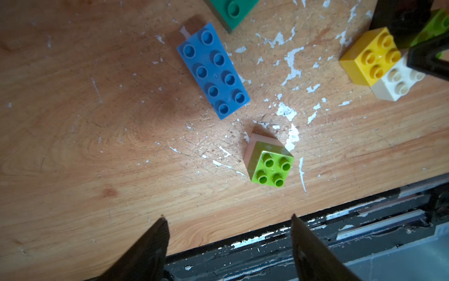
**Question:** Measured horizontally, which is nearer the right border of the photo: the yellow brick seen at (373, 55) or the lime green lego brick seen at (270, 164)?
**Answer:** the yellow brick

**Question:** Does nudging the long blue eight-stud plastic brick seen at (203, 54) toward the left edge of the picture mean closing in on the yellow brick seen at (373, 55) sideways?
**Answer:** no

